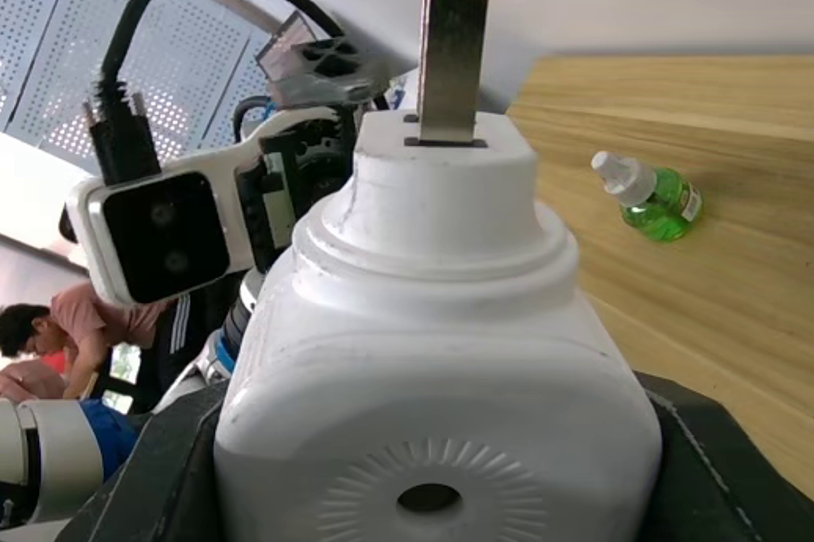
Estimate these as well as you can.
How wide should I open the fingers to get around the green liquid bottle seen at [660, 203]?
roughly 1.6 inches

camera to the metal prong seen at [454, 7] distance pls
Around 2.7 inches.

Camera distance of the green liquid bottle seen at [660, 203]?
Roughly 15.3 inches.

